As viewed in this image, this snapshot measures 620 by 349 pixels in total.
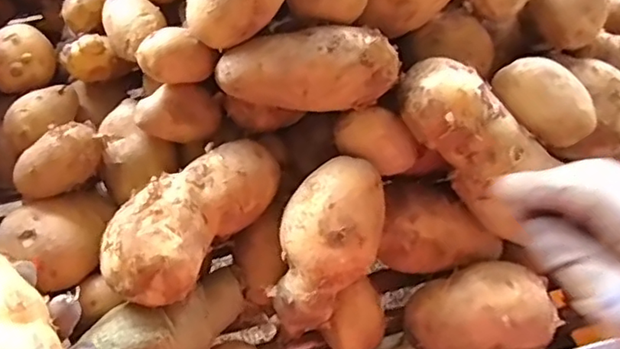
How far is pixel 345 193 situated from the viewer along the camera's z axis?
386 millimetres

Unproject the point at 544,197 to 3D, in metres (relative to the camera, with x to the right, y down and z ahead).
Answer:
(0.120, 0.011, 0.326)

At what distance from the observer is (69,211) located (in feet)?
1.301

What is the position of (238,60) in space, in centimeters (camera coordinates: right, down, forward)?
(-5.0, -8.0, 38.6)

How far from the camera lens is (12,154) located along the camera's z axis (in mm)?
419

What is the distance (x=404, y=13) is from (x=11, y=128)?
1.023ft

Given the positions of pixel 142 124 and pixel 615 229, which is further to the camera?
pixel 142 124

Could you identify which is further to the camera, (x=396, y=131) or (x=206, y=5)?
(x=396, y=131)

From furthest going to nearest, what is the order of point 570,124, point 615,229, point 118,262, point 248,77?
1. point 570,124
2. point 248,77
3. point 118,262
4. point 615,229

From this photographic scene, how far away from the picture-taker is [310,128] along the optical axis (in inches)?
18.67

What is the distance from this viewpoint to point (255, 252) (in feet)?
1.425

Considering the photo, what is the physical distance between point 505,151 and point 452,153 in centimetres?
3.3

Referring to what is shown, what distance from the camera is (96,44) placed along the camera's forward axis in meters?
0.430

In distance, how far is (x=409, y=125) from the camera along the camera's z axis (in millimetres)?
412

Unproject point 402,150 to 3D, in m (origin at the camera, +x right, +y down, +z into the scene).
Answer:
(0.062, -0.018, 0.414)

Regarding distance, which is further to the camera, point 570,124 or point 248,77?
point 570,124

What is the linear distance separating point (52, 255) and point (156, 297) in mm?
84

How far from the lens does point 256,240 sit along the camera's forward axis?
1.432 feet

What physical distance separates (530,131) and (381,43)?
0.415ft

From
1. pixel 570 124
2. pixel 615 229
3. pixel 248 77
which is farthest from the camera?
pixel 570 124

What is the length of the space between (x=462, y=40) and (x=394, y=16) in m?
0.056

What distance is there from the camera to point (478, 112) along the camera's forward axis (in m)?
0.403

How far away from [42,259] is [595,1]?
44.4 cm
